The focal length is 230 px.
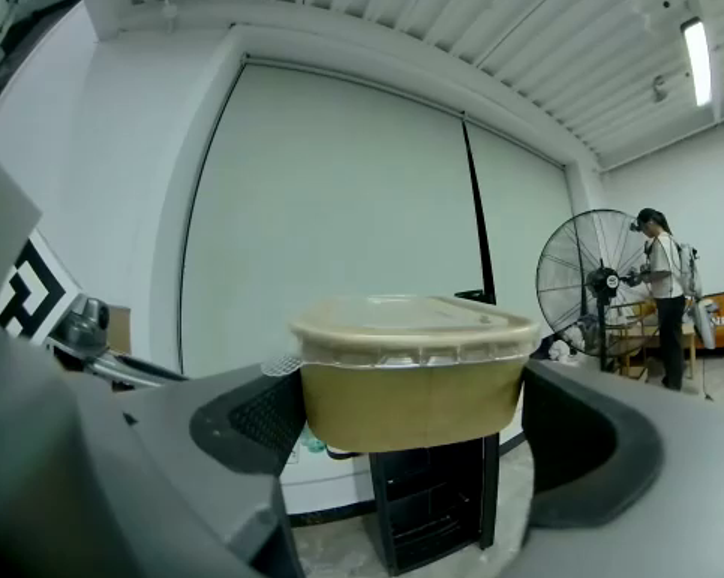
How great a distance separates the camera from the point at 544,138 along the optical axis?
1.61 metres

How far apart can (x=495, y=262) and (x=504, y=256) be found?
0.411 ft

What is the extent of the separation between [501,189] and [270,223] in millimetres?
1788

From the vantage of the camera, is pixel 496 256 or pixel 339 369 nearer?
pixel 339 369

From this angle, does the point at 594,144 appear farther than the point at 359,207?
Yes

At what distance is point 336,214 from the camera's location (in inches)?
47.30

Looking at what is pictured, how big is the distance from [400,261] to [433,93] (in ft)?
4.86

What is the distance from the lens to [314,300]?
1.13m

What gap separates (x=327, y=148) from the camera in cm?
122.1

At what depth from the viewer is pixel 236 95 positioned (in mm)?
1092

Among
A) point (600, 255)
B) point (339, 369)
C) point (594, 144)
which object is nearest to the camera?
point (339, 369)

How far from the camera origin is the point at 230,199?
1065 mm

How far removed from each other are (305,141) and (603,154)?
415.6 cm

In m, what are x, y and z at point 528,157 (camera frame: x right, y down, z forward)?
(1.774, -1.408, 1.775)

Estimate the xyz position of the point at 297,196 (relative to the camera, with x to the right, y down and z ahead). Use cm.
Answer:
(-35.8, -48.1, 115.5)

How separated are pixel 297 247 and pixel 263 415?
1.14 metres

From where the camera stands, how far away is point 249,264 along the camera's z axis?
1.07 metres

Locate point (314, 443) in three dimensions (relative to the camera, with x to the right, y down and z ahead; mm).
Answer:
(-238, 708, 971)

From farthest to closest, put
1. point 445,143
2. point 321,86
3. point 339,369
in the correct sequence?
point 445,143 → point 321,86 → point 339,369

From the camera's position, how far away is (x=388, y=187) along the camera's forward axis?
130.1cm

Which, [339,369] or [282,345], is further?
[282,345]

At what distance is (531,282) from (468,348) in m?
2.01

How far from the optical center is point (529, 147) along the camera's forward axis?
1.78 m
